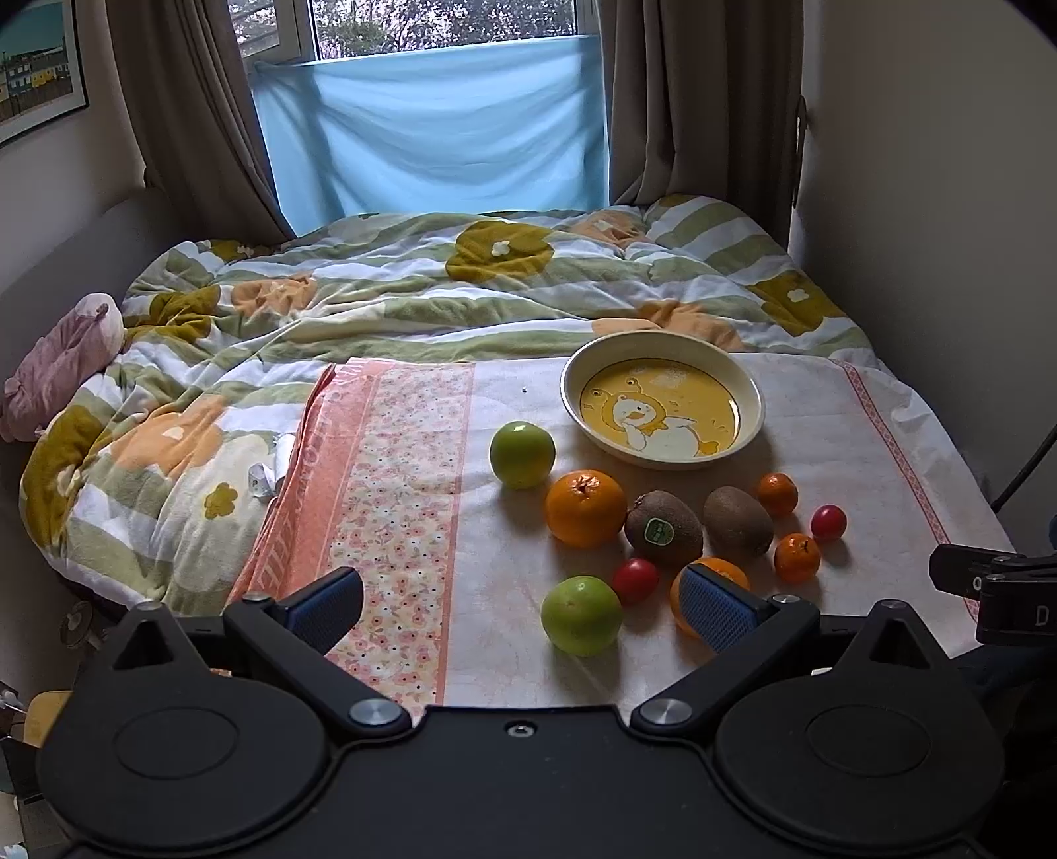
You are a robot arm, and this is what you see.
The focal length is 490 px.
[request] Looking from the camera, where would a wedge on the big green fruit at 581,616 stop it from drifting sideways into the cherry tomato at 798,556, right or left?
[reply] right
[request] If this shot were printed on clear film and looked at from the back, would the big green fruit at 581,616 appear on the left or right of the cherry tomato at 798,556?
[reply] right
